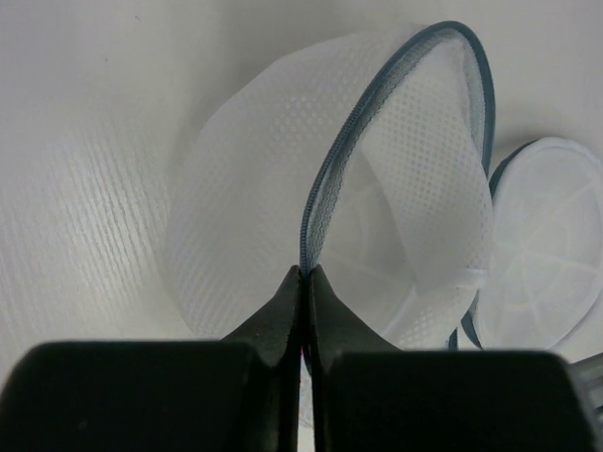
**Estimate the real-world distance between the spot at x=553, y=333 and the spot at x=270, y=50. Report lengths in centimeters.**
30.5

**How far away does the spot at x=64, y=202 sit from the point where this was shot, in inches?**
8.1

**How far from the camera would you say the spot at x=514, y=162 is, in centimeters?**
27.2

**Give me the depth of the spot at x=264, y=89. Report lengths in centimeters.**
20.5

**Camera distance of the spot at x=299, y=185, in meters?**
0.209

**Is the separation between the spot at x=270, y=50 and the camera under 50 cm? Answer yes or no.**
yes

